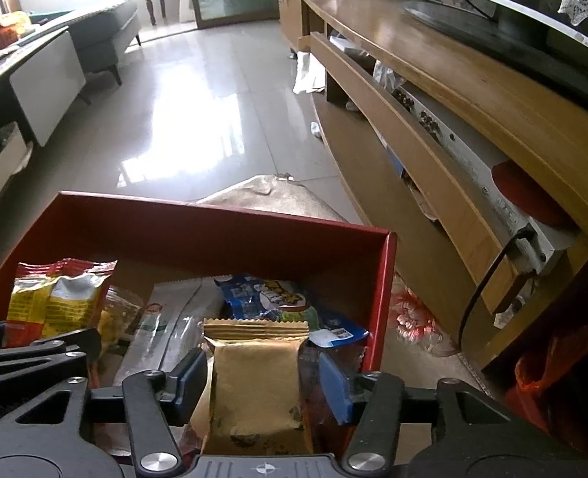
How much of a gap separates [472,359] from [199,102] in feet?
3.799

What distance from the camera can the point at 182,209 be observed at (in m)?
0.232

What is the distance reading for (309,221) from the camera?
0.699 feet

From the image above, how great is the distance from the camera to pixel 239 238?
0.237 m

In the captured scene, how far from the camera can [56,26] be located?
1.072 metres

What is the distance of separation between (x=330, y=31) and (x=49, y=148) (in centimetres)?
103.7

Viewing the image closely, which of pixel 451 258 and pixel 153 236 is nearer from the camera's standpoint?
pixel 153 236

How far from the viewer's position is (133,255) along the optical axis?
0.918ft

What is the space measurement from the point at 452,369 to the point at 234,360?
0.527 ft

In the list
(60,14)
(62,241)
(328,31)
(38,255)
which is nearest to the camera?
(38,255)

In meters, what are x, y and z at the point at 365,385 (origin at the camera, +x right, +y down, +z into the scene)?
(0.021, 0.041, 0.094)

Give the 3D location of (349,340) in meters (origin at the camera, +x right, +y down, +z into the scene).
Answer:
(0.030, 0.054, 0.182)

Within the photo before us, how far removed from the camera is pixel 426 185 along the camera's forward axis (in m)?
0.352

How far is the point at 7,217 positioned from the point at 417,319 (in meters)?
1.067

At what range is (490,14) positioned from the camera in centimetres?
54.4

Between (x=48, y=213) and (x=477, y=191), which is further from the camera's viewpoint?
(x=477, y=191)

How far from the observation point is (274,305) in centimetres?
19.9

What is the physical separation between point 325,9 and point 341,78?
14.0 centimetres

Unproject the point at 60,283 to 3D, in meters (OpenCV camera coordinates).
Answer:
(-0.130, 0.022, 0.165)

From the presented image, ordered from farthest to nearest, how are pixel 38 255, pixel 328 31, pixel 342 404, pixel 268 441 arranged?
pixel 328 31 > pixel 38 255 > pixel 268 441 > pixel 342 404

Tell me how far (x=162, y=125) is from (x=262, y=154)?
41.1cm

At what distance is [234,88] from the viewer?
4.024ft

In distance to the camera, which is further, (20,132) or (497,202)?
(20,132)
